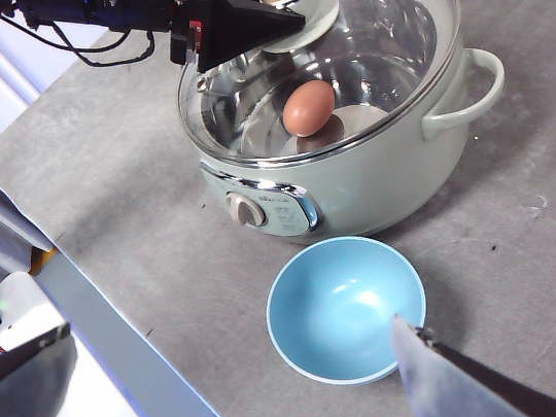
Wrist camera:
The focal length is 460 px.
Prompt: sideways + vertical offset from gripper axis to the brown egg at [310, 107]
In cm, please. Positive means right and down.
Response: [6.7, -3.6]

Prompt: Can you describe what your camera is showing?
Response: A pale green electric cooker with a brown egg in its shiny metal pot stands on a grey surface beside a light-blue bowl, with a black robot arm reaching over the pot.

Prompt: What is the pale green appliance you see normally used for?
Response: Cooking food

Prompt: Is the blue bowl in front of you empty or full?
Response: The blue bowl is empty.

